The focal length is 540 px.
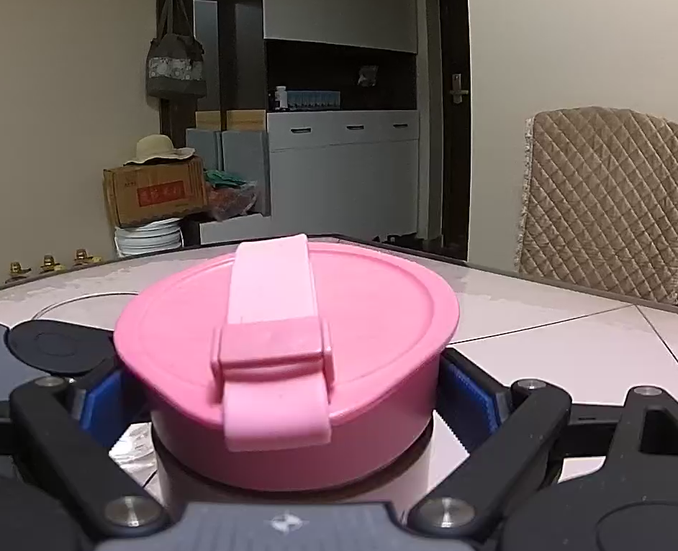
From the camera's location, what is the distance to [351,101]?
3033 millimetres

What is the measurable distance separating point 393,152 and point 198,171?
1249mm

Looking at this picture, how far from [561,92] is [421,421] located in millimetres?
1329

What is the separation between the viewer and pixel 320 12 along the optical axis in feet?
8.11

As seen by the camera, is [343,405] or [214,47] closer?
[343,405]

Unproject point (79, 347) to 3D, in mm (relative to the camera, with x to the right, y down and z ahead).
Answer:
(-103, 31, 197)

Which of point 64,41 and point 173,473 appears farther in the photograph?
point 64,41

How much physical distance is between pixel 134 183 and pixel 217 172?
535 mm

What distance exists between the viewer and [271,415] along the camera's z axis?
0.09 meters

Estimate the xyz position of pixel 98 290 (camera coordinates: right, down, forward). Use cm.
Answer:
(-27.1, 2.1, 56.7)

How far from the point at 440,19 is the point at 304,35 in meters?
1.02

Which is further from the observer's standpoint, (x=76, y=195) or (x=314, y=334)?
(x=76, y=195)

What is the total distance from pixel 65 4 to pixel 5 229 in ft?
3.31

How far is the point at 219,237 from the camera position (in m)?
2.33

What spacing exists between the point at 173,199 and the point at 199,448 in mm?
2201

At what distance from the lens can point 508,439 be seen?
80mm

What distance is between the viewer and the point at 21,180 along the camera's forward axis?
192.3 cm

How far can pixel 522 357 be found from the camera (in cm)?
42.1

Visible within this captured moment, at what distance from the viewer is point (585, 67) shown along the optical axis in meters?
1.16

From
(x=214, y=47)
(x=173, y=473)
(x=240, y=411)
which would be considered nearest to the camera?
(x=240, y=411)

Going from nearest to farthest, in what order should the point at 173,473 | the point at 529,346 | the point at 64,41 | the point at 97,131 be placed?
the point at 173,473 → the point at 529,346 → the point at 64,41 → the point at 97,131

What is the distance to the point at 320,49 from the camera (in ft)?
8.78

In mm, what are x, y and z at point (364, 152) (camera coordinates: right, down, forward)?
(143, -663, 2863)
